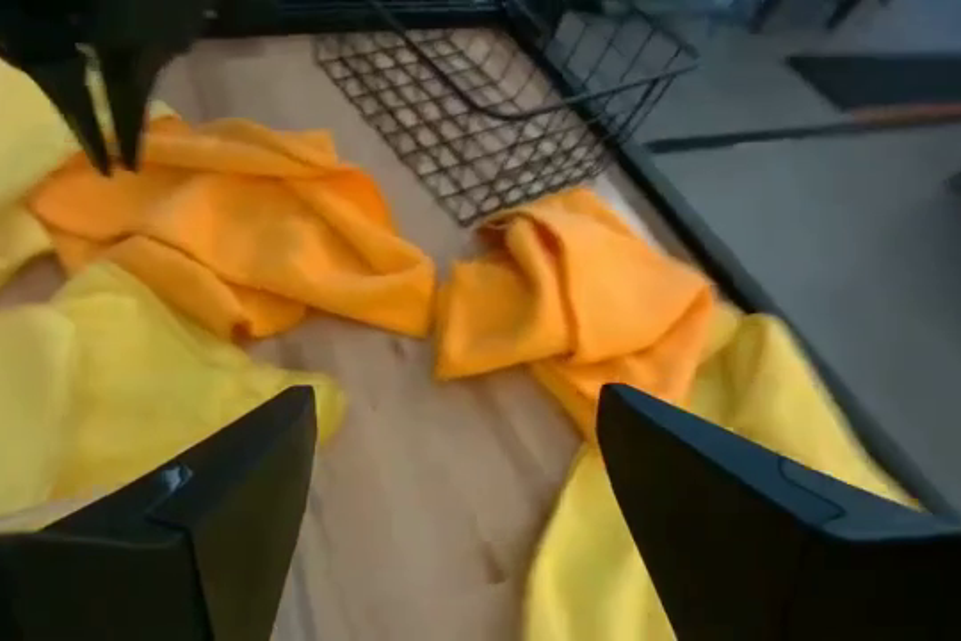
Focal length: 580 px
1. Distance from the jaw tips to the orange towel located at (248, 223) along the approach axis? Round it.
Approx. 12 in.
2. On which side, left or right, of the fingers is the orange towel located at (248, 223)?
Left.
